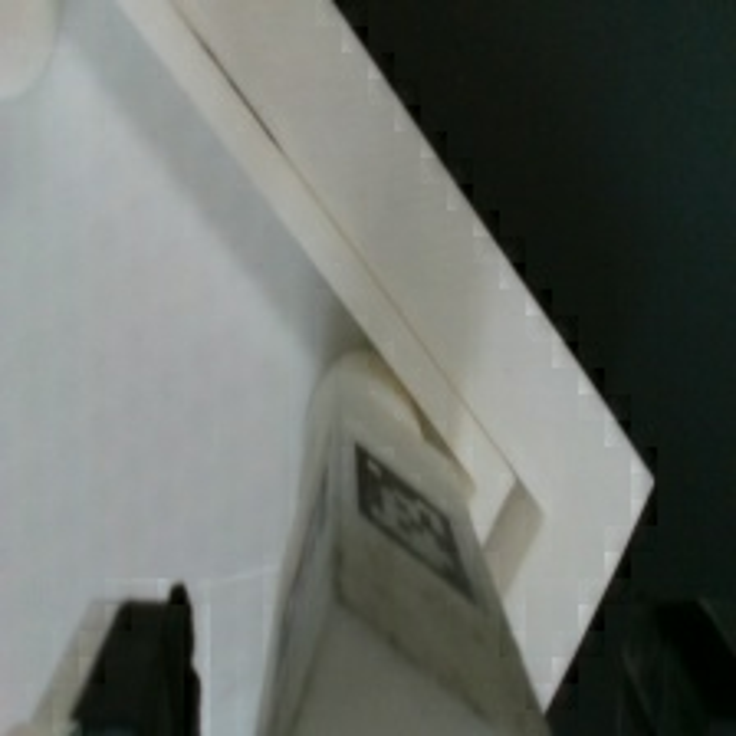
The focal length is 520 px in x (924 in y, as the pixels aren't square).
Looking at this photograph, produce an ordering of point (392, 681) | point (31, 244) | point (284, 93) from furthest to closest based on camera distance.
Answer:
1. point (31, 244)
2. point (284, 93)
3. point (392, 681)

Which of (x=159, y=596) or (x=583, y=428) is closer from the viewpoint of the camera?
(x=583, y=428)

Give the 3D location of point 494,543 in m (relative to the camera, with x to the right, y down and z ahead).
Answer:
(0.029, 0.025, 0.125)

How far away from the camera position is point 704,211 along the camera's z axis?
14.6cm

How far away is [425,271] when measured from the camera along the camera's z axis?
11.5cm

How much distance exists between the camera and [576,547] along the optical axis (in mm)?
125

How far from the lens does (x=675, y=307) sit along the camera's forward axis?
14.9cm

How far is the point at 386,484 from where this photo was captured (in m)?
0.090

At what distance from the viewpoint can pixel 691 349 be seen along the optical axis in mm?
151

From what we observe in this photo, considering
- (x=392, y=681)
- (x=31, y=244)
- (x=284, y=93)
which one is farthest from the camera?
(x=31, y=244)

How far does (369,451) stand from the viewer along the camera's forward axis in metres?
0.096

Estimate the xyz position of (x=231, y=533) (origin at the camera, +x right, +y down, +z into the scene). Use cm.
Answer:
(-4.0, 2.7, 14.7)

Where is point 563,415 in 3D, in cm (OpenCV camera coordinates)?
(4.4, 0.7, 12.0)

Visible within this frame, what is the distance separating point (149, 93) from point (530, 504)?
0.111m

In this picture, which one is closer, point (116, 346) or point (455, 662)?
point (455, 662)

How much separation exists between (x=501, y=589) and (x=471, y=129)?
0.068m

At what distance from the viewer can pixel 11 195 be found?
0.439 ft

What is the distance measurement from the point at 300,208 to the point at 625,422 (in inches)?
4.01

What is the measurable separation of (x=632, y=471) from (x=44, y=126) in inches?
6.03

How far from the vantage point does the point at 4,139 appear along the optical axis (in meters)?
0.132

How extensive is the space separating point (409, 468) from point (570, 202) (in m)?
0.072

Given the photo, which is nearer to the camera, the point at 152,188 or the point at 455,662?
the point at 455,662

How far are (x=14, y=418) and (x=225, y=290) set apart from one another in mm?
60
